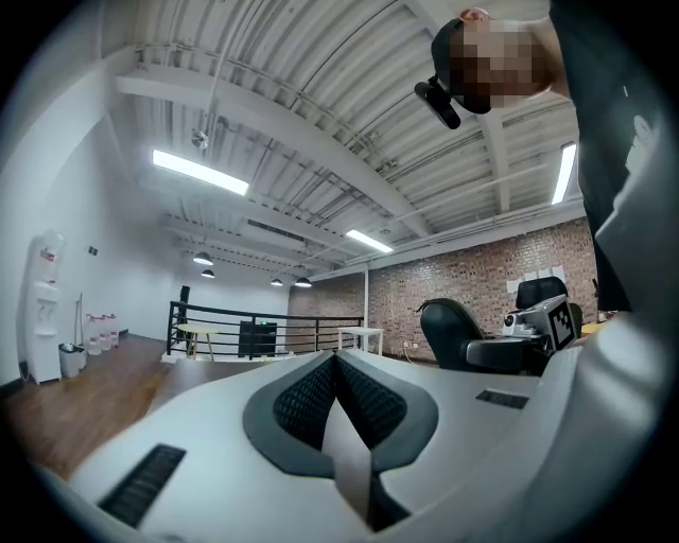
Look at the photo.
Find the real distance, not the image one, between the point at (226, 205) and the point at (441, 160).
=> approx 342 cm
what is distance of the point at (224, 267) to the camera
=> Roughly 532 cm.
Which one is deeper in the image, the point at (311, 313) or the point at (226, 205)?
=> The point at (311, 313).
